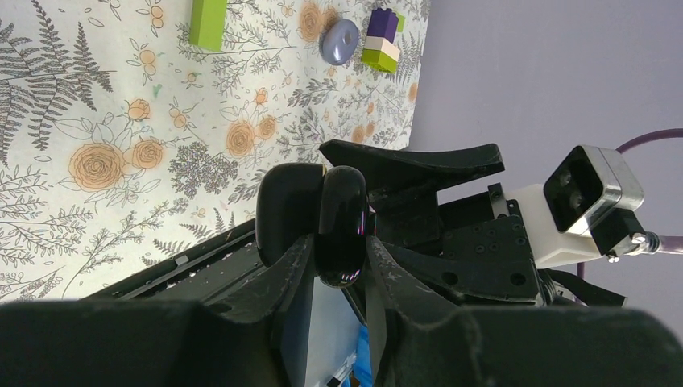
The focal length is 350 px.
Taking depth into account, the spot at (653,237) and the spot at (474,201) are 98 mm apart.
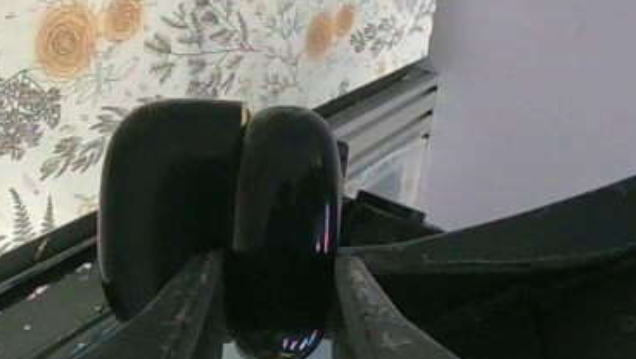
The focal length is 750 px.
Taking depth into account, the spot at (140,88) and the spot at (21,214) are 104 mm apart.
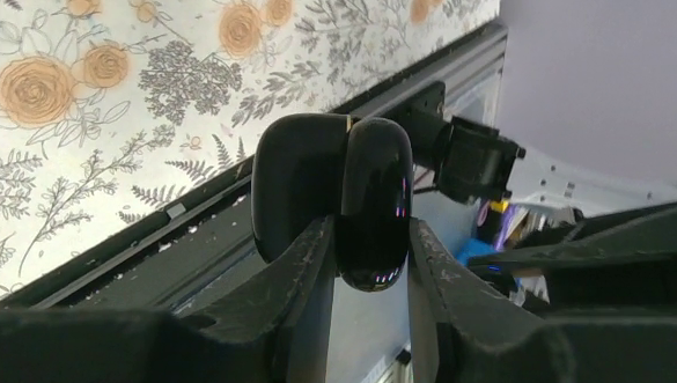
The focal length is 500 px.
Taking depth into account, the spot at (535,154) and the spot at (345,53) are 226 mm apart.
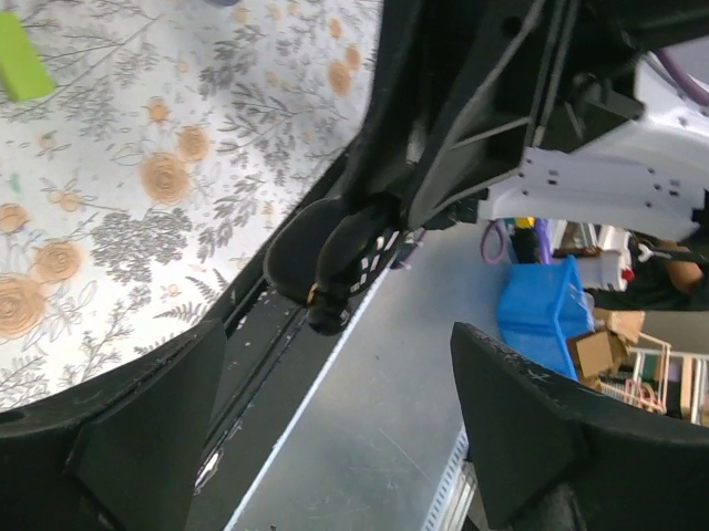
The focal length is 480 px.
Taking depth into account, the spot at (274,453) and the spot at (197,486) are 88 mm apart.
